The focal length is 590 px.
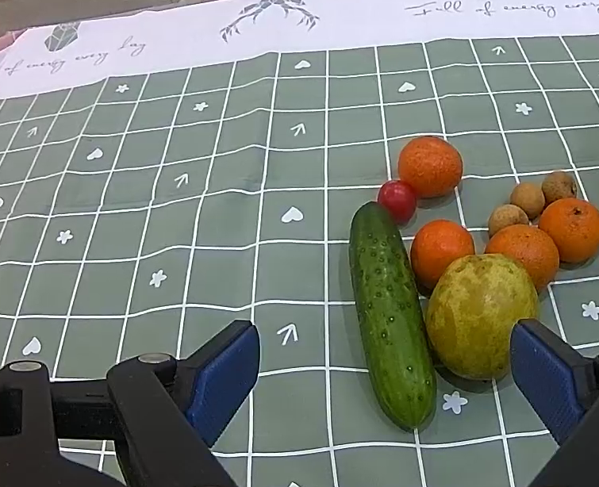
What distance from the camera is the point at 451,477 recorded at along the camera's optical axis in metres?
0.284

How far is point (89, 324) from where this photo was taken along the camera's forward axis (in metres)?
0.388

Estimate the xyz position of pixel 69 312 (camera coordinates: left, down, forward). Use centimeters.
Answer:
(16.4, 5.1, 39.8)

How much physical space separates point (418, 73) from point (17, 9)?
595 mm

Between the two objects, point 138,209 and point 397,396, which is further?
point 138,209

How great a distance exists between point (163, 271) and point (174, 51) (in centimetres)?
30.5

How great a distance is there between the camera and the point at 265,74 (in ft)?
1.780

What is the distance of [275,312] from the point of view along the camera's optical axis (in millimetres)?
368

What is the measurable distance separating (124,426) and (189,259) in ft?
1.074

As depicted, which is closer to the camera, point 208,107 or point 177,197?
point 177,197

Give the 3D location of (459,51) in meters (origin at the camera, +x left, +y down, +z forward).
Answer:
(-0.150, -0.183, 0.527)

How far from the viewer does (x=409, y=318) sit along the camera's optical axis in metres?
0.316

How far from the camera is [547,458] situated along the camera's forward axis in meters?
0.280

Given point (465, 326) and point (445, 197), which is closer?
point (465, 326)

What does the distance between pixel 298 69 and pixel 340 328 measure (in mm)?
286

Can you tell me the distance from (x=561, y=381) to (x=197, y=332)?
0.292 m

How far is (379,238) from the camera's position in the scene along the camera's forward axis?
35.4 centimetres

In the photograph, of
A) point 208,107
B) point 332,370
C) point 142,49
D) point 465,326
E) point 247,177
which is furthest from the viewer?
point 142,49

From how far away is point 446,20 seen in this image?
56.9 cm

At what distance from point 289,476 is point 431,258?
0.149 meters

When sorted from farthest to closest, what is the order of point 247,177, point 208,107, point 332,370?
point 208,107 > point 247,177 > point 332,370

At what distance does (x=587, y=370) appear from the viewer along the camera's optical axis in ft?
0.317

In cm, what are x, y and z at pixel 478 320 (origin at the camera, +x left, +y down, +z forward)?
(-8.8, 4.0, 28.5)
